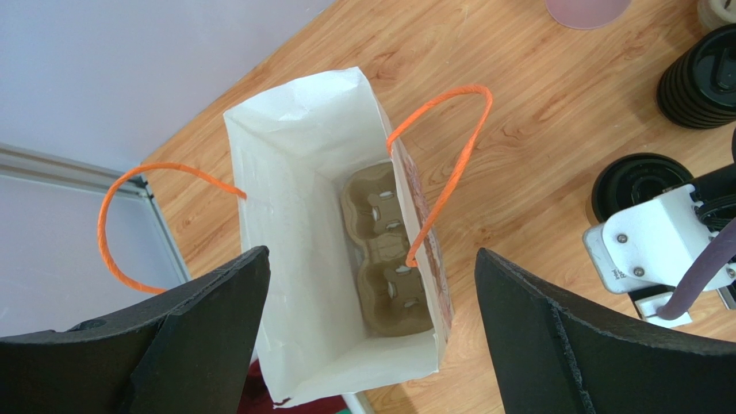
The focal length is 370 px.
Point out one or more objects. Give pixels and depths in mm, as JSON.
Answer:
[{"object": "moulded pulp carrier", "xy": [388, 284], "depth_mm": 484}, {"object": "paper bag", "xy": [294, 172], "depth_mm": 368}]

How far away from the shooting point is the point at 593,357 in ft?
0.22

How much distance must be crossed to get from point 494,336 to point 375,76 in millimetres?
493

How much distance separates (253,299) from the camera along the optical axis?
0.414 ft

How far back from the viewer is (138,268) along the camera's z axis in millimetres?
597

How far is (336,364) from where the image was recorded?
337mm

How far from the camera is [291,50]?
59.7 cm

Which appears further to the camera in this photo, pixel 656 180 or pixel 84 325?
pixel 656 180

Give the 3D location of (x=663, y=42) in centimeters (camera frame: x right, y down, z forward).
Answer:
(35.3, -20.4, 45.0)

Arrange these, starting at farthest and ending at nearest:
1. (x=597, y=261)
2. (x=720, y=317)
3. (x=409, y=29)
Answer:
(x=409, y=29)
(x=720, y=317)
(x=597, y=261)

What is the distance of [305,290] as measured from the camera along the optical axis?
0.34 metres

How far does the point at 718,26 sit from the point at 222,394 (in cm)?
55.6

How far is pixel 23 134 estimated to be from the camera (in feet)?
1.62

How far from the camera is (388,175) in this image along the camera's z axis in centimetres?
49.3

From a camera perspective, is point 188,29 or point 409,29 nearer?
point 188,29

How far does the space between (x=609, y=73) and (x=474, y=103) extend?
0.17 metres

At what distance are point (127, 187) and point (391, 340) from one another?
1.786 feet

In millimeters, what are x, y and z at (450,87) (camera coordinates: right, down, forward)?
(107, -171, 517)
